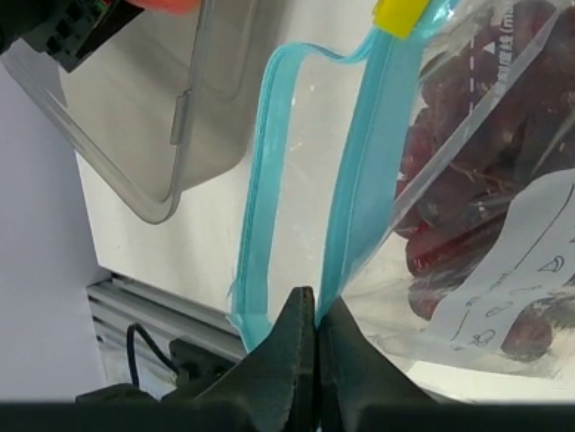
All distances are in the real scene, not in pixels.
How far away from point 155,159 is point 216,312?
17.5 centimetres

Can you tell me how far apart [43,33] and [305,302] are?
1.044 feet

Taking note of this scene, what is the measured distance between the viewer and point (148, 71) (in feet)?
1.754

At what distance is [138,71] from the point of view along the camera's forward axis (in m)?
0.546

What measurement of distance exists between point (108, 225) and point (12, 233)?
12.5 centimetres

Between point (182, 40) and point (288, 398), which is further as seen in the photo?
point (182, 40)

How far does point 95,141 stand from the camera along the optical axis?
0.471 metres

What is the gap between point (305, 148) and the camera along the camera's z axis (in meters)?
0.412

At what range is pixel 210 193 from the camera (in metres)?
0.515

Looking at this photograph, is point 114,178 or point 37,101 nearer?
point 114,178

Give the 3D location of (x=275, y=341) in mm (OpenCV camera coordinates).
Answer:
(-2, 23, 107)

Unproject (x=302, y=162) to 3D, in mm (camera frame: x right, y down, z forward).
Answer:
(11, -38, 417)

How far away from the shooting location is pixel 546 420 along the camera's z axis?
3.3cm

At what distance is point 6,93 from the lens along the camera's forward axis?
2.250ft

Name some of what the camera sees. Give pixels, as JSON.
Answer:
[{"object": "yellow slider", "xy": [407, 0]}, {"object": "grapes", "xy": [482, 135]}]

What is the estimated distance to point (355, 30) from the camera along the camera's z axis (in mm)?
355

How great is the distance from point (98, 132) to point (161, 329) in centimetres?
25.5

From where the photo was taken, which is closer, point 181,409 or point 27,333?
point 181,409
